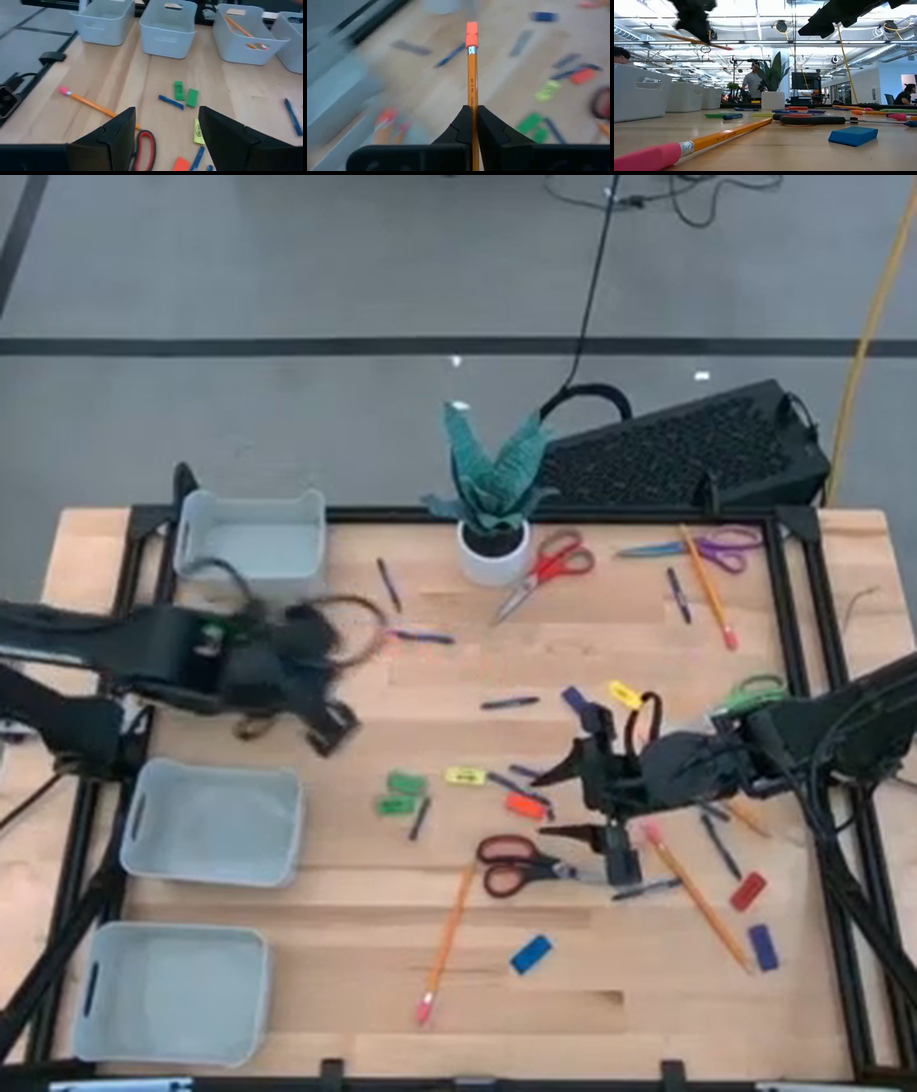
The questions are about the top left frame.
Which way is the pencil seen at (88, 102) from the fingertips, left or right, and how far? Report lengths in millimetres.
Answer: left 136
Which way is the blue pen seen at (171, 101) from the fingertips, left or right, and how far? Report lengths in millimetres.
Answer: right 28
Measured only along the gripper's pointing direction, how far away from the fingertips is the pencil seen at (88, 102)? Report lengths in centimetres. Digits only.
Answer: 16.9
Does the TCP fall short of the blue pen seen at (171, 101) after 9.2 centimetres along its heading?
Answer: Yes.
